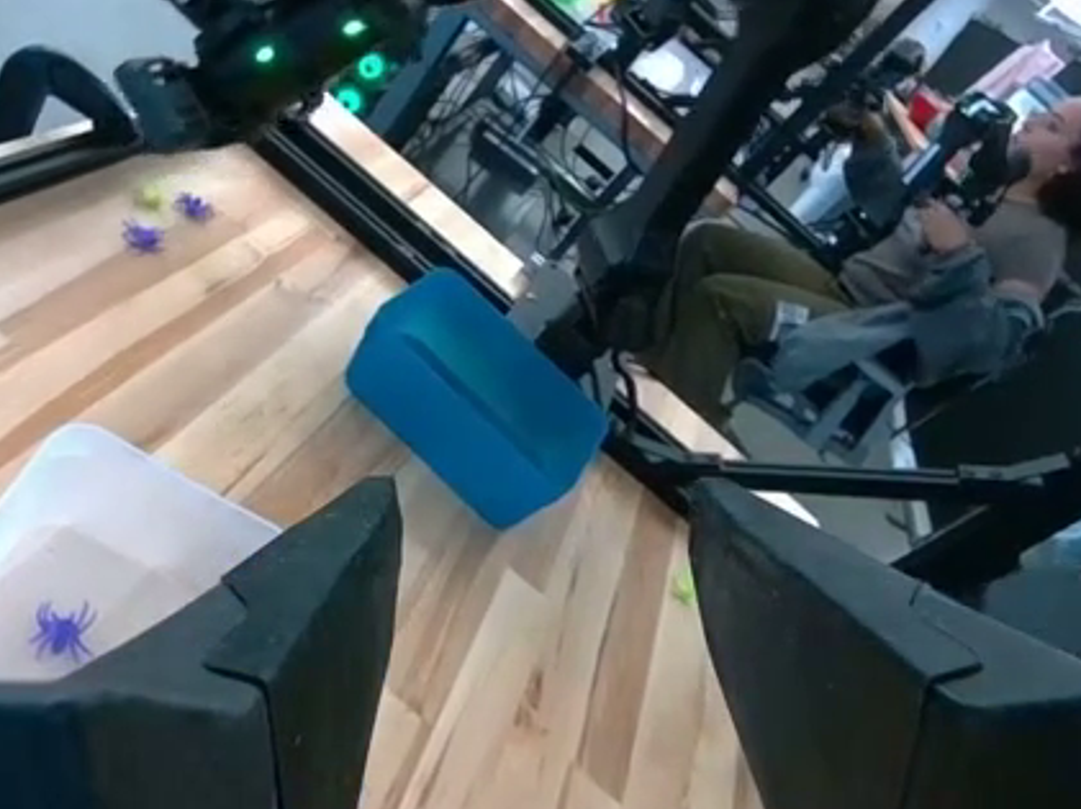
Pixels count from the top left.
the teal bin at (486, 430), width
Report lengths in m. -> 0.180 meters.
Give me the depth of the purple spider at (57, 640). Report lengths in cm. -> 37.7 centimeters.
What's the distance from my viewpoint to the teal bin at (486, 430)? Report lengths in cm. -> 56.7 centimeters.
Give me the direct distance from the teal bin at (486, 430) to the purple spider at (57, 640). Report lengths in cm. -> 28.7 centimeters.
